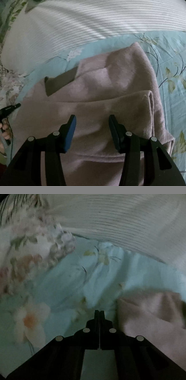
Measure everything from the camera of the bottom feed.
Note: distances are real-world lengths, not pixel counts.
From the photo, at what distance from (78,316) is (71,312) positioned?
0.01 m

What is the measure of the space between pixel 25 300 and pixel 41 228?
0.659 feet

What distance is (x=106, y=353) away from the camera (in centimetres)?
9.3

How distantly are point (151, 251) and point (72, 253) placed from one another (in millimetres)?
223

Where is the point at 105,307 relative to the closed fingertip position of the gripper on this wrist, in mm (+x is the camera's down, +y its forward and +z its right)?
(-7, 4, 10)

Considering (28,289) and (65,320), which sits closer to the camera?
(65,320)

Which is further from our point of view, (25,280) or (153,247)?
(153,247)

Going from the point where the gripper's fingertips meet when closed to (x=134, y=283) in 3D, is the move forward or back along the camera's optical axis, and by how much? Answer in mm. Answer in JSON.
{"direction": "forward", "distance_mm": 32}

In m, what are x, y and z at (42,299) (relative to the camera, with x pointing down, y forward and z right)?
(0.021, 0.138, -0.089)

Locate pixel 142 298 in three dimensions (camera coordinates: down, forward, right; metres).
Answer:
(0.020, 0.140, 0.087)

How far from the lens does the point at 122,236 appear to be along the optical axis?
0.691 feet

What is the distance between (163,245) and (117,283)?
19.4 cm

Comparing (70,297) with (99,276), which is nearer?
(70,297)

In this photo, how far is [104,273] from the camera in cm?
17.0

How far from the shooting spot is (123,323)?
112 mm

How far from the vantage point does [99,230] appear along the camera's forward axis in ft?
0.72

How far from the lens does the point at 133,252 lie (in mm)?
216

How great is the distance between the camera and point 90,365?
83 millimetres

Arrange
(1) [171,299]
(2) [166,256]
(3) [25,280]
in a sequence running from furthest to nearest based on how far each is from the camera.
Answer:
(2) [166,256] → (3) [25,280] → (1) [171,299]

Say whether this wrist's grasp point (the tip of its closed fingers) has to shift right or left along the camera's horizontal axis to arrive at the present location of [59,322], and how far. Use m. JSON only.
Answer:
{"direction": "left", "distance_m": 0.061}

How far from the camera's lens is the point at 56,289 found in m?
0.15

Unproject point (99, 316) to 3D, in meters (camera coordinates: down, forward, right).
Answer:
(0.035, 0.104, 0.007)

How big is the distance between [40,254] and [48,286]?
95 millimetres

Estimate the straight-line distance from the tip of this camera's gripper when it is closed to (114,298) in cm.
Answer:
3.6

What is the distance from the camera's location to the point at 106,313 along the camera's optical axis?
0.420 feet

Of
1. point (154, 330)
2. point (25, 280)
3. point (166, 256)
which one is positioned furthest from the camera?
point (166, 256)

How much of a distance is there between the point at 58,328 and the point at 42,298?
6.1 centimetres
